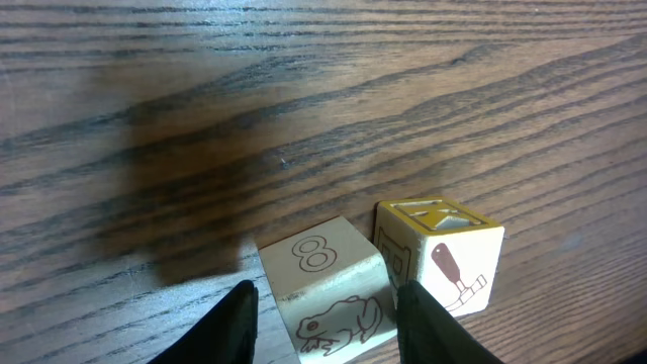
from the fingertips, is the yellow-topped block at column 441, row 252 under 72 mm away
Yes

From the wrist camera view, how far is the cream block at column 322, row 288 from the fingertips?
About 1.1 cm

